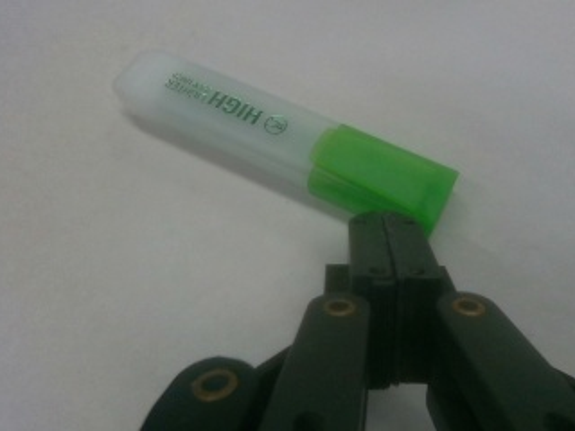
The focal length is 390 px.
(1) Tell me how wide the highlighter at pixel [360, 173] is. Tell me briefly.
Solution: Somewhere near 2.3 cm.
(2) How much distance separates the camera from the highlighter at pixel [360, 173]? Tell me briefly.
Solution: 11.8 cm from the camera.
